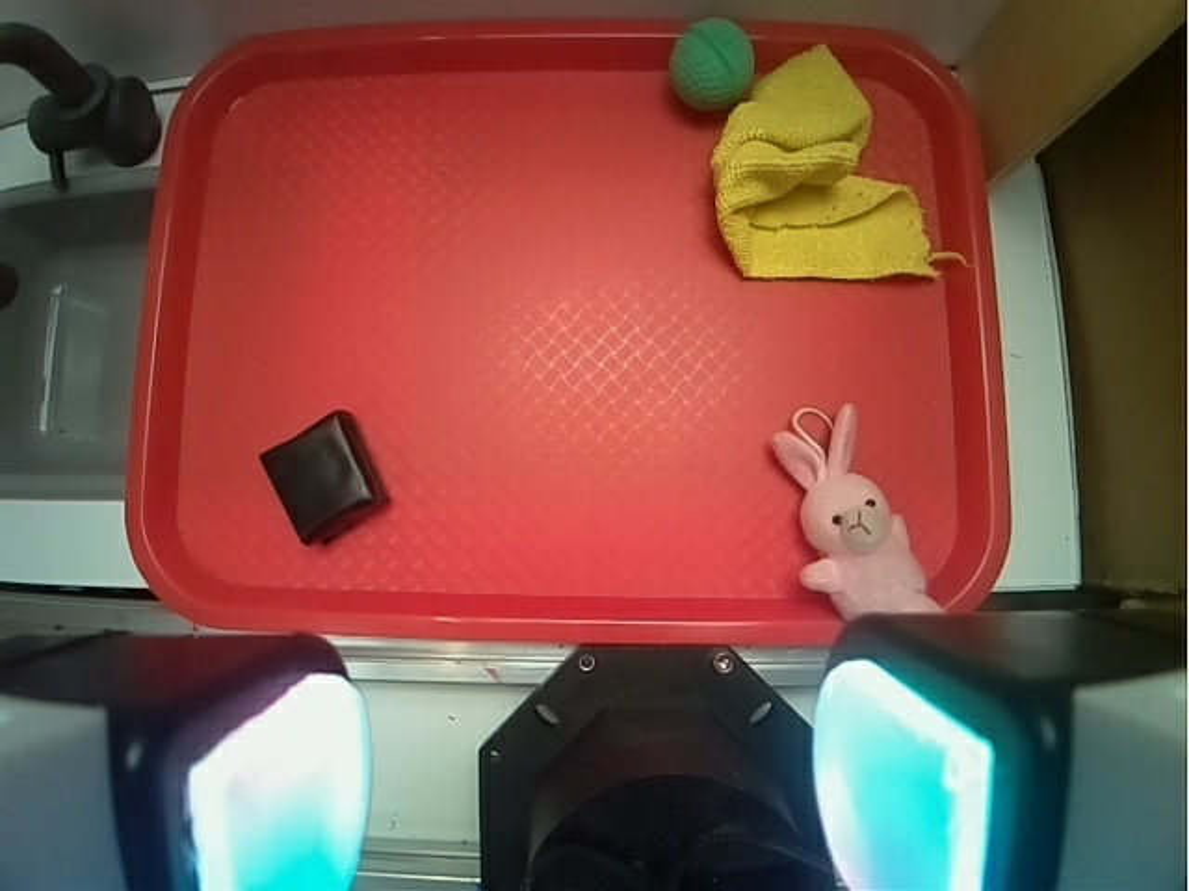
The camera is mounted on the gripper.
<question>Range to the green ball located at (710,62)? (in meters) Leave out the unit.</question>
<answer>0.274</answer>
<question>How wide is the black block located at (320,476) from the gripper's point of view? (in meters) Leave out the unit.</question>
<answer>0.046</answer>
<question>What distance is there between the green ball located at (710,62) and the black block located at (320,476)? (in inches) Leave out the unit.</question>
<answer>10.3</answer>
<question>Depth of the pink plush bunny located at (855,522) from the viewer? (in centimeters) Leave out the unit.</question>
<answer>26.7</answer>
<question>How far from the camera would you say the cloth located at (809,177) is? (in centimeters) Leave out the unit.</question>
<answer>27.8</answer>
